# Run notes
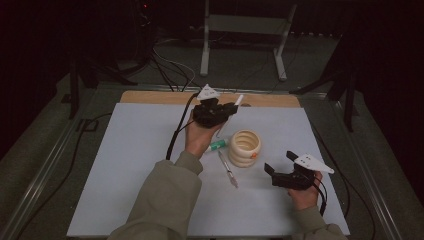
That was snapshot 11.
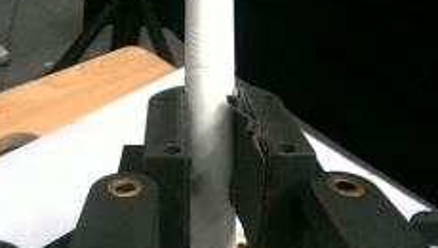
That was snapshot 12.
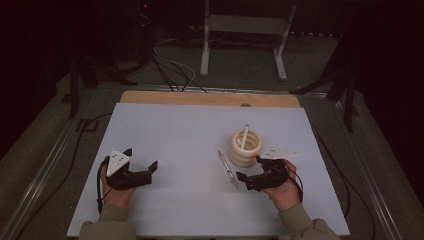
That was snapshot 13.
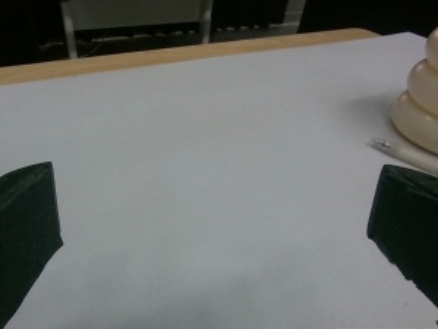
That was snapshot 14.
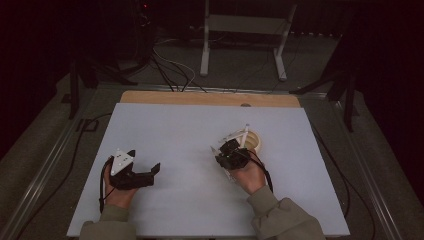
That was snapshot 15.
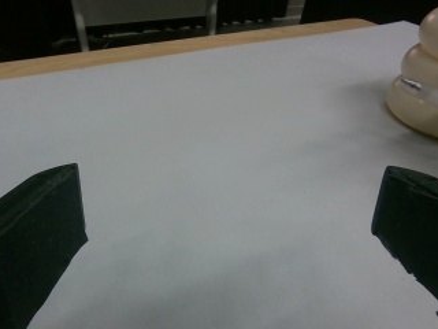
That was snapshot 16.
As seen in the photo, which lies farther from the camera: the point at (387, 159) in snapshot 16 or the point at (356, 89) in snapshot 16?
The point at (356, 89) in snapshot 16.

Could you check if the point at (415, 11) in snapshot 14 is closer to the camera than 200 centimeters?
Yep.

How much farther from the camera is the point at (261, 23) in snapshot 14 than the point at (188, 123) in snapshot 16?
228.1 centimeters.

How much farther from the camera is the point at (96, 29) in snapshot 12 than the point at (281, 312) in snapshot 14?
124.3 centimeters.

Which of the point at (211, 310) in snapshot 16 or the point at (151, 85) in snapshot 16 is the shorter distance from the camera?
The point at (211, 310) in snapshot 16.

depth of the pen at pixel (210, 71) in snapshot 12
8.7 centimeters.

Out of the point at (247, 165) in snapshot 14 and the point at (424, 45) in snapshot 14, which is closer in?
The point at (247, 165) in snapshot 14.

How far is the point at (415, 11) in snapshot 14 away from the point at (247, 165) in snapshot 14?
115.2 centimeters.

